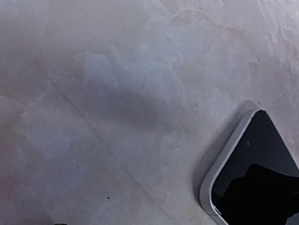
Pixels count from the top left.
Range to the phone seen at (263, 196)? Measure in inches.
6.3 in.
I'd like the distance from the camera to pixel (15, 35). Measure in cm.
10.3 cm.
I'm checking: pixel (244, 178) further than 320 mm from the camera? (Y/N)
N.
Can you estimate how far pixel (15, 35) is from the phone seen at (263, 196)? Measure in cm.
15.5 cm.
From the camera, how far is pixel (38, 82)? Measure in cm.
10.7 cm.
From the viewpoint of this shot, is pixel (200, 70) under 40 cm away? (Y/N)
Y.
